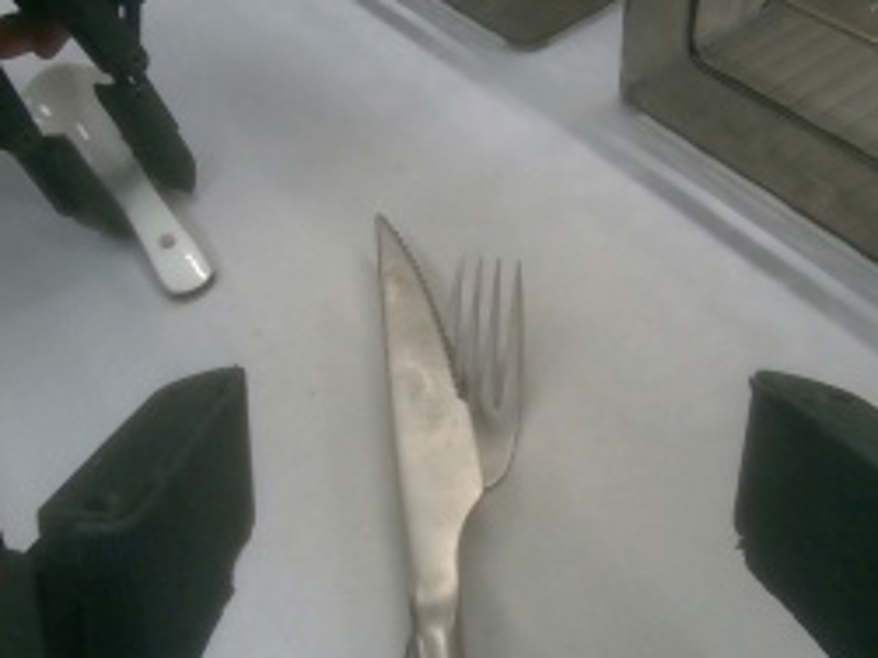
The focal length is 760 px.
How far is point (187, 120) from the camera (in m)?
0.309
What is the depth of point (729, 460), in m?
0.191
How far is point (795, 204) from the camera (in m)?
0.233
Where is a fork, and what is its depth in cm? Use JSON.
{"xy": [484, 355], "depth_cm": 22.0}
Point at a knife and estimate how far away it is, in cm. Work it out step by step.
Pixel: (439, 474)
Endpoints: (403, 502), (480, 495)
Apparent span = sqrt((480 - 403)^2 + (502 - 495)^2) = 77 px
True span ≈ 1.8 cm
Distance = focal length * true span / apparent span = 760 * 1.8 / 77 = 17.8 cm
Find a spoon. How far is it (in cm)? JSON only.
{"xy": [68, 113], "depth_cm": 28.6}
